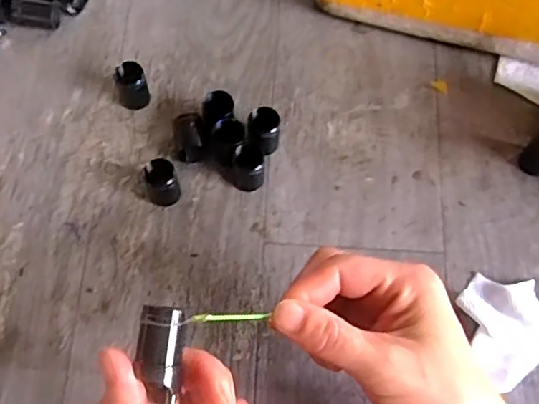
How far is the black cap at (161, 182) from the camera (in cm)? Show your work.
Edge pixels: (161, 157), (161, 207)
True span ~ 3.4 cm
Span in pixels = 207 - 157 = 50 px
Focal length ~ 560 px
Distance from the camera = focal length * true span / span in pixels = 560 * 3.4 / 50 = 38.1 cm
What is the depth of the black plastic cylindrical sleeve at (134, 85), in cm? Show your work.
Edge pixels: (125, 61), (137, 111)
True span ~ 3.9 cm
Span in pixels = sqrt((137 - 125)**2 + (111 - 61)**2) = 51 px
Distance from the camera = focal length * true span / span in pixels = 560 * 3.9 / 51 = 42.8 cm
